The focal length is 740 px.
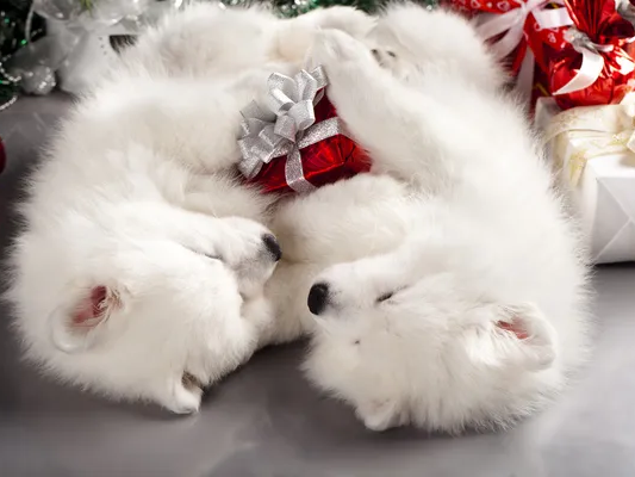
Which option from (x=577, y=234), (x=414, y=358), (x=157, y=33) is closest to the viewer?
(x=414, y=358)

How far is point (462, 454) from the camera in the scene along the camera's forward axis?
1.74 metres

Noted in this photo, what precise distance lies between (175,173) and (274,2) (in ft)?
4.33

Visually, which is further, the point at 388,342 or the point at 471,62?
the point at 471,62

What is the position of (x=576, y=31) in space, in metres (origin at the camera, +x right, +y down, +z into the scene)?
(0.83, -0.66, 2.37)

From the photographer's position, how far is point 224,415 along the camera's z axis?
6.22 ft

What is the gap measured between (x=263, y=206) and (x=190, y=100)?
40 cm

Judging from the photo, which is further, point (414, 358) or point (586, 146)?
point (586, 146)

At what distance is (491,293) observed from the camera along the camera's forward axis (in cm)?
174

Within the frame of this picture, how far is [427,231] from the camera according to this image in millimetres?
1852

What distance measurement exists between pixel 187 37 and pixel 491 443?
1667 mm

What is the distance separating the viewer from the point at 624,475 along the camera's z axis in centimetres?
169

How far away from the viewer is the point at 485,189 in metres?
1.95

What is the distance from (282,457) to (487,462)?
0.48 m

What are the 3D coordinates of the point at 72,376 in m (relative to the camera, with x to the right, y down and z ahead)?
(-0.65, 0.36, 1.92)

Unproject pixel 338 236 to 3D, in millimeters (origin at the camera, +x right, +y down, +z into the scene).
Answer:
(59, -5, 2035)

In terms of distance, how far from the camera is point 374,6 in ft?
9.69

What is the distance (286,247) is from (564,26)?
1.17 m

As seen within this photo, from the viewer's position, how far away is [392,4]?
262cm

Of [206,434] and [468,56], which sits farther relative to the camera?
[468,56]

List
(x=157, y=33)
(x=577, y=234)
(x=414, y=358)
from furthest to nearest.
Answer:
1. (x=157, y=33)
2. (x=577, y=234)
3. (x=414, y=358)

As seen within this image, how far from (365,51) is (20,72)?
174 cm

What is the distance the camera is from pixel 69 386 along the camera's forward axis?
1.95m
